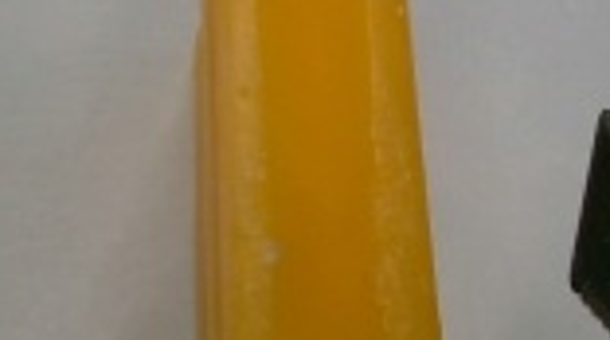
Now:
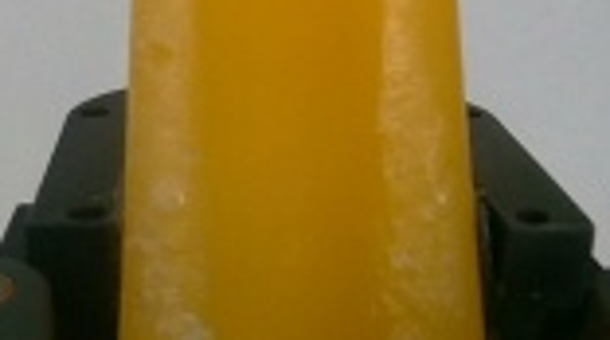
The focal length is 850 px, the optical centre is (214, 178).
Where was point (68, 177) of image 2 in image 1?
on the gripper
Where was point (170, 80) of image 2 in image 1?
moved
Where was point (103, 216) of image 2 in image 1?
on the gripper
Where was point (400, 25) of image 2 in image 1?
moved
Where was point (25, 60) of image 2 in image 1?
out of view
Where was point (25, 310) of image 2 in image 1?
on the gripper
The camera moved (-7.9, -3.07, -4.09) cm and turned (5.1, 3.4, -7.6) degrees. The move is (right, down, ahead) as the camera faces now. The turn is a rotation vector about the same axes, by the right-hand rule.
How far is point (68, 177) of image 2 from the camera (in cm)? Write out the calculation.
In image 1: it moves with the camera, so can't triangulate
Estimated depth ≈ 9.1 cm
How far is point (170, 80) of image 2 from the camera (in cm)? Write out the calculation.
In image 1: it moved, so can't triangulate
Estimated depth ≈ 8.0 cm
